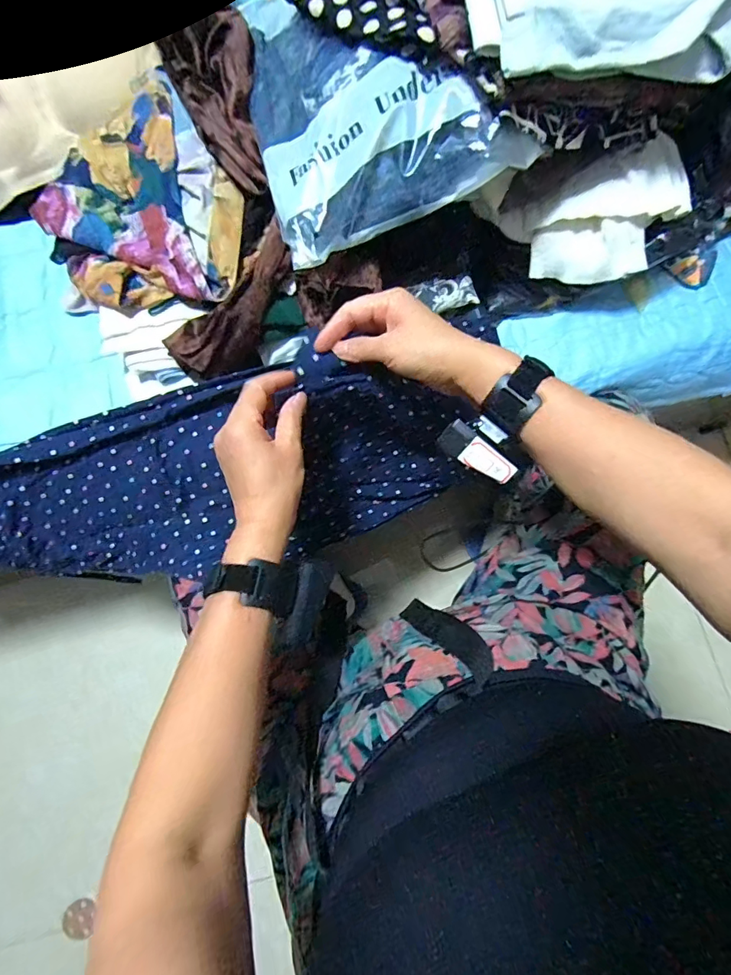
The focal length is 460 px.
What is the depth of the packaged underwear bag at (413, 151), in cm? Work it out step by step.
Edges: (258, 145), (542, 147)
Physical span ~ 26.4 cm
Span in the image = sqrt((542 - 258)**2 + (147 - 145)**2) = 284 px
Depth = focal length * physical span / span in the image = 460 * 26.4 / 284 = 42.8 cm
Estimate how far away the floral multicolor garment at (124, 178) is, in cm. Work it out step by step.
Edges: (106, 125), (218, 303)
Physical span ~ 22.9 cm
Span in the image = sqrt((218 - 106)**2 + (303 - 125)**2) = 210 px
Depth = focal length * physical span / span in the image = 460 * 22.9 / 210 = 50.2 cm
